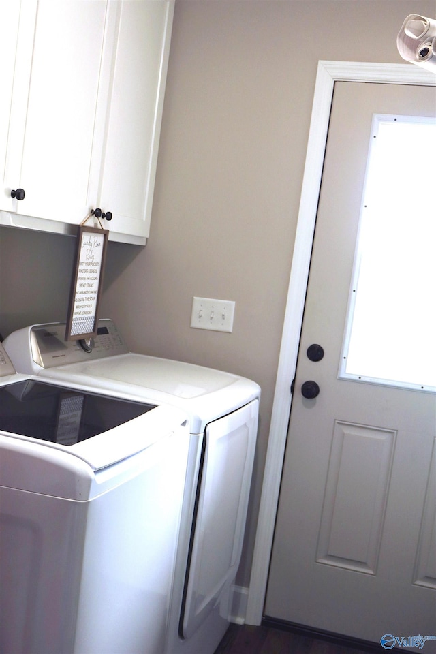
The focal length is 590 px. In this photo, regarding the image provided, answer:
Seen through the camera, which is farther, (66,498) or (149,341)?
(149,341)

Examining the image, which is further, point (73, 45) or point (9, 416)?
point (73, 45)

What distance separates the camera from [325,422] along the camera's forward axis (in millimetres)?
2205

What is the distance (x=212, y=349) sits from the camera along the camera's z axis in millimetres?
2303

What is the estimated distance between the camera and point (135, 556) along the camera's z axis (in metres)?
1.33

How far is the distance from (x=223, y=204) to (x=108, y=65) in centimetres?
66

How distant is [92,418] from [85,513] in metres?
0.35

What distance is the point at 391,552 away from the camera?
2.16 metres

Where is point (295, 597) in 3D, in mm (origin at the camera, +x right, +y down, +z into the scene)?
(294, 1028, 2256)

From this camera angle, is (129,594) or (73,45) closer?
(129,594)

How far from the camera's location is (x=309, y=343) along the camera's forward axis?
7.24 feet

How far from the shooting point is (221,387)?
190cm

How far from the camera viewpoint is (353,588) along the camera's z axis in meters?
2.21

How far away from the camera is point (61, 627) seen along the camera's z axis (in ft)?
3.66

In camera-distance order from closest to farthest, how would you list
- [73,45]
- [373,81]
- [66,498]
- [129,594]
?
[66,498]
[129,594]
[73,45]
[373,81]

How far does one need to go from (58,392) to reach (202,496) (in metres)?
0.50

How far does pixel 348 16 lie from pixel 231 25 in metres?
0.43

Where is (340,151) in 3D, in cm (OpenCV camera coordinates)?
(44, -63, 214)

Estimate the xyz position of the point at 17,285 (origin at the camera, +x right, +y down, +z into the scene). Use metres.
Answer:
(-0.73, -0.15, 2.15)

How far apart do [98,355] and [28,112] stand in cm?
89

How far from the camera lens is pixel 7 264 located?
2.10m

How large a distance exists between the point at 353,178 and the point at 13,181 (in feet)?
3.96

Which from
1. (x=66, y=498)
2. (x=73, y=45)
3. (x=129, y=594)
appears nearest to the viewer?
(x=66, y=498)
